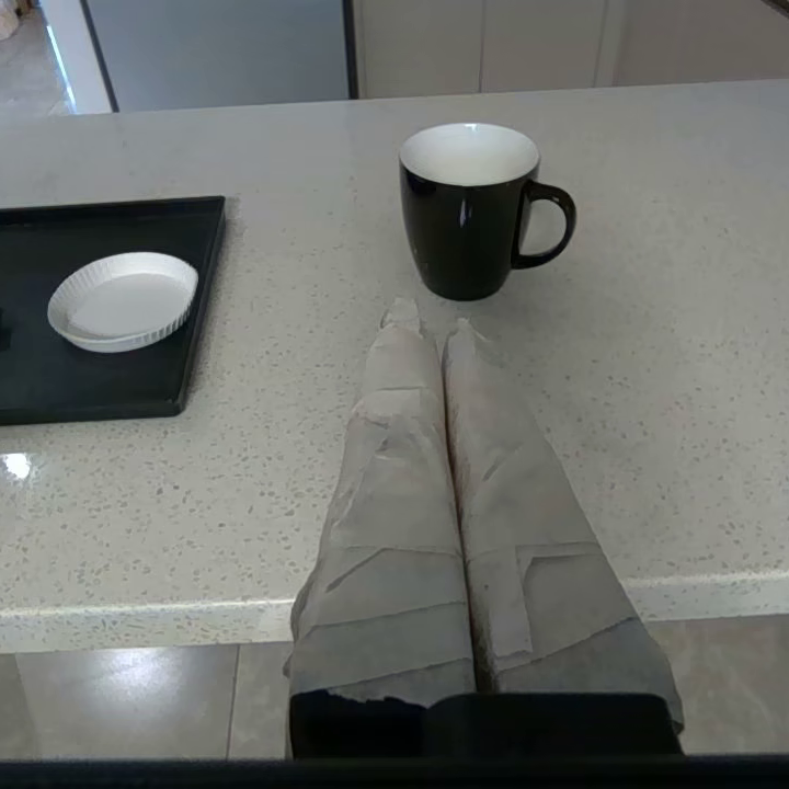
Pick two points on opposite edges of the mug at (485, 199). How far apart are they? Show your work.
Physical size ≈ 10.9 cm
Endpoints: (466, 123), (505, 280)
Size in the image = √((505 - 466)² + (280 - 123)²) = 162 px
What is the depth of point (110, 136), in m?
0.661
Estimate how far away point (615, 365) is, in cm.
44.0
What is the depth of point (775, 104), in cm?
70.3
